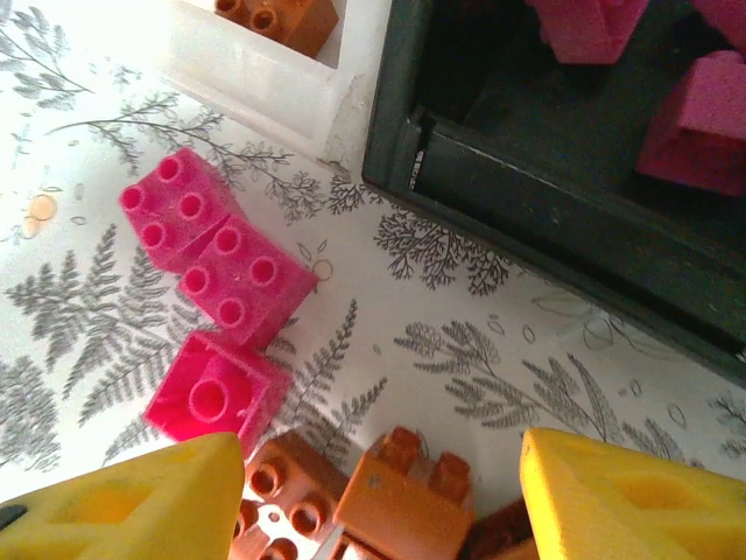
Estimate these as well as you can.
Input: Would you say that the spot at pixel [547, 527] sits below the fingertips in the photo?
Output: yes
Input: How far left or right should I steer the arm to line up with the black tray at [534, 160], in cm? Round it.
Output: right by 4
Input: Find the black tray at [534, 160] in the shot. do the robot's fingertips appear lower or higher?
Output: lower
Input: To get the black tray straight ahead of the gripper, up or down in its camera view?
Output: up
